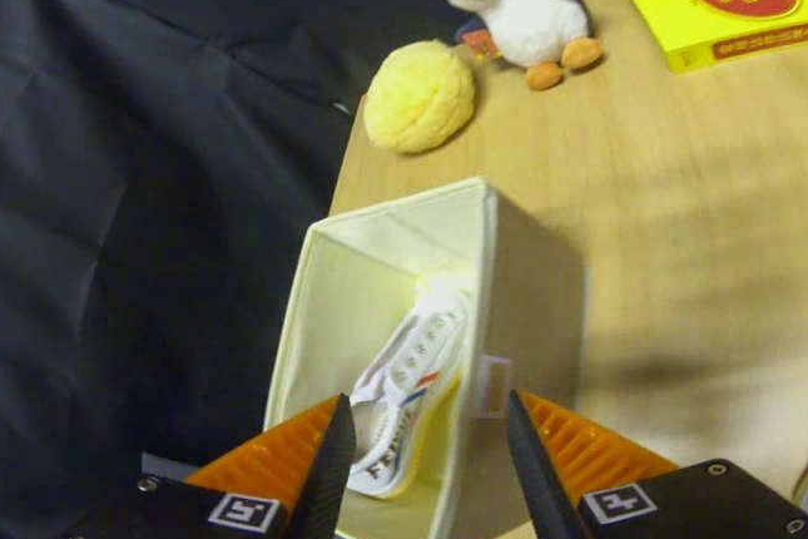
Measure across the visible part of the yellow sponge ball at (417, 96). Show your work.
Actual span ~ 13.3 cm
Endpoints: (367, 96), (474, 96)
Apparent span = 474 - 367 = 107 px
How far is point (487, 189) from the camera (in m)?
0.23
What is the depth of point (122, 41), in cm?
70.0
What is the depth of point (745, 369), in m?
0.21
